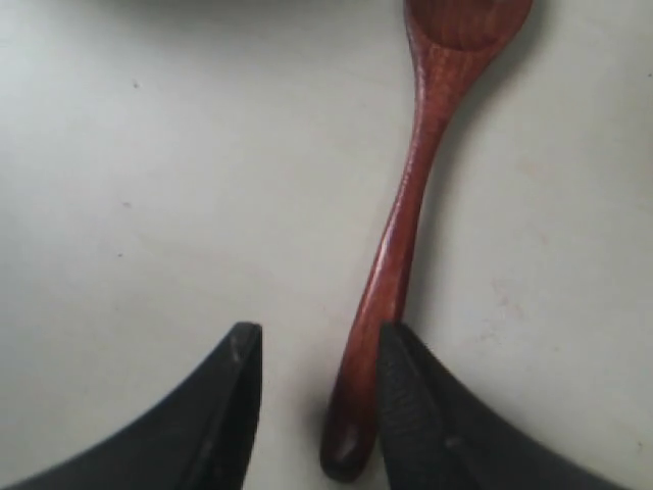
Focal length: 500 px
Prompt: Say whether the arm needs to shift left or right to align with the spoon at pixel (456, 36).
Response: Right for the spoon at pixel (456, 36).

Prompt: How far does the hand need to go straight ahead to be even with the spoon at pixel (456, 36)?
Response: Approx. 6.5 centimeters.

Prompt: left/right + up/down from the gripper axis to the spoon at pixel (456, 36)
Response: Move 4.2 centimeters to the right and 7.2 centimeters up.

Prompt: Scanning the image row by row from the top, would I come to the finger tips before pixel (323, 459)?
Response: Yes.

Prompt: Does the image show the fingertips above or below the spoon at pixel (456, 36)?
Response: In the image, the fingertips are below the spoon at pixel (456, 36).

